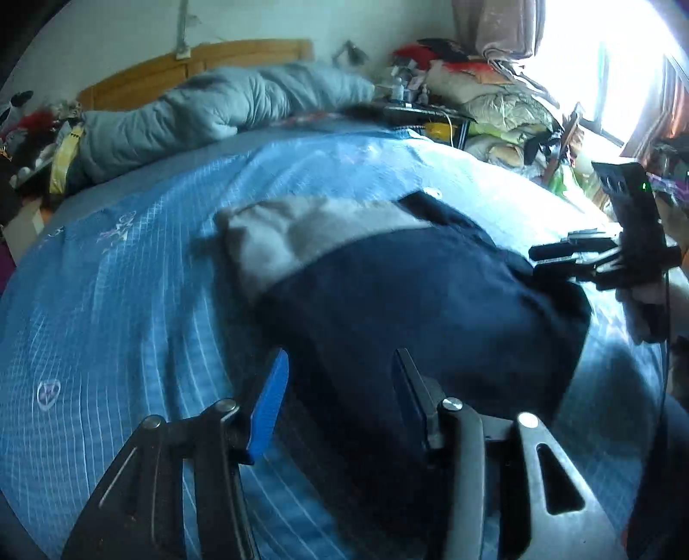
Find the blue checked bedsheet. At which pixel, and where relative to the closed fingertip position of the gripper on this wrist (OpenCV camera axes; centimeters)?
(128, 301), offset (-24.1, -1.7, 9.7)

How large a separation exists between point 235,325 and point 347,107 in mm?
1315

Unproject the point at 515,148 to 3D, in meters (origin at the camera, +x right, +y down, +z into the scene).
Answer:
(1.012, -0.805, 1.152)

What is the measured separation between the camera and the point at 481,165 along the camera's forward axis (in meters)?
0.633

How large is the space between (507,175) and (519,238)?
388mm

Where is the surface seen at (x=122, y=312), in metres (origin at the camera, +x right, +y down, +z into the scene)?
(-0.241, 0.029, 0.215)

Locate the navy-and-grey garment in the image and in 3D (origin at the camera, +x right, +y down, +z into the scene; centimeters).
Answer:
(388, 275), at (3.3, -0.8, 18.7)

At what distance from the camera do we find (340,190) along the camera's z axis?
0.420m

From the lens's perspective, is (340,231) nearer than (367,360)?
No

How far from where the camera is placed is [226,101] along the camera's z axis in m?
0.768

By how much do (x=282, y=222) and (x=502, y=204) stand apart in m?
0.418

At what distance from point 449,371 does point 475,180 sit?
542 millimetres

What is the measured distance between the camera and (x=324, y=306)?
174mm

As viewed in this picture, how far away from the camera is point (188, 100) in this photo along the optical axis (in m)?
0.692

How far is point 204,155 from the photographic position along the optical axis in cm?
69.7

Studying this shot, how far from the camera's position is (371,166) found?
0.538 metres

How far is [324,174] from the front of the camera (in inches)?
19.01

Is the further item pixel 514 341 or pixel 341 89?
pixel 341 89

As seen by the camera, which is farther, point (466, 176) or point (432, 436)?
point (466, 176)
